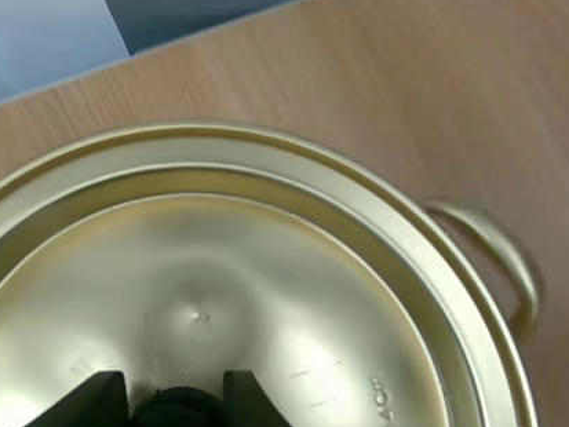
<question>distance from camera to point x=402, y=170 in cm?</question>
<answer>26.6</answer>
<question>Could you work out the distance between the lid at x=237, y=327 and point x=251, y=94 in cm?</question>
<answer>16.2</answer>
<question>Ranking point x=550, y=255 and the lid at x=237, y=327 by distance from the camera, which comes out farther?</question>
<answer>point x=550, y=255</answer>
